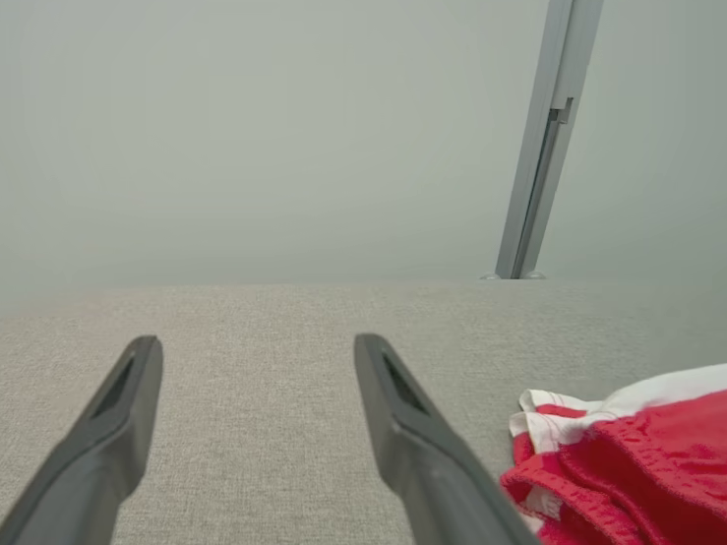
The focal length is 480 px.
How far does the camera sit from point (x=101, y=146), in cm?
65 centimetres.

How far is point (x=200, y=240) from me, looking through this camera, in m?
0.73 metres.

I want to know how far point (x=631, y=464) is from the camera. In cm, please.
21 centimetres.

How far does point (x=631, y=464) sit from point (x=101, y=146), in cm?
70 centimetres.

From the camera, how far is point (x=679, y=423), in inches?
9 inches.

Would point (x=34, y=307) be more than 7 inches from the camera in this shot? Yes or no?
Yes.

